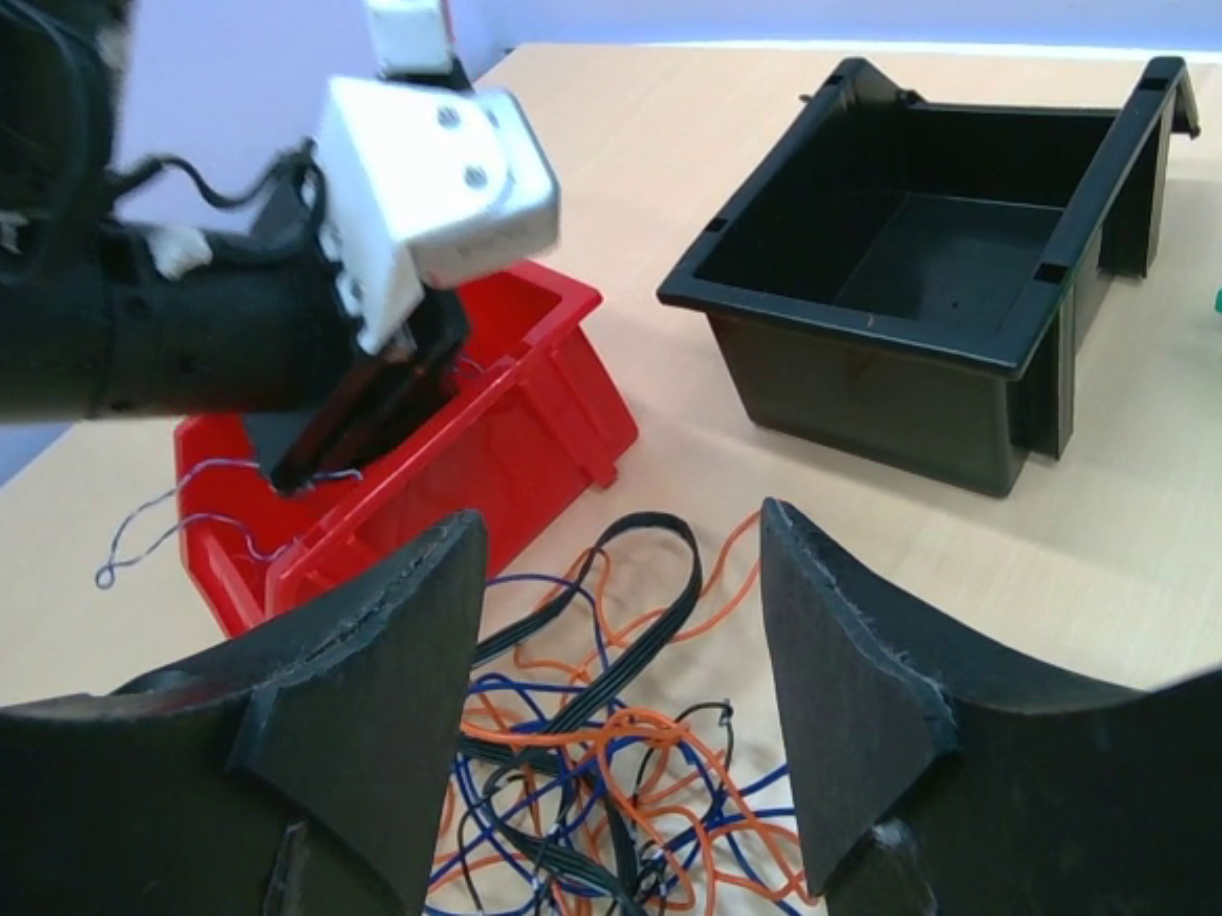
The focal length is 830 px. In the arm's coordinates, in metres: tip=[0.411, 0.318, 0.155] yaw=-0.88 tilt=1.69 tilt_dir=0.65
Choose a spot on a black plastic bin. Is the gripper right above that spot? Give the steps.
Black plastic bin: at (900, 281)
Going straight down, the gripper lands at: (788, 801)
Error right in the picture ≈ 0.076 m
Error up in the picture ≈ 0.197 m
Picture right, in the arm's axes = (cos(yaw), sin(yaw)) = (cos(-0.88), sin(-0.88)) = (0.637, -0.771)
Picture up, in the arm's axes = (-sin(yaw), cos(yaw)) = (0.771, 0.637)
Move = error right × picture right + error up × picture up = 0.076 × (0.637, -0.771) + 0.197 × (0.771, 0.637) = (0.200, 0.067) m
New position = tip + move = (0.411, 0.318) + (0.200, 0.067) = (0.611, 0.385) m
Distance to move = √(0.200² + 0.067²) = 0.211 m
Lined up (within 0.02 m)? 0.211 ≥ 0.02, so no
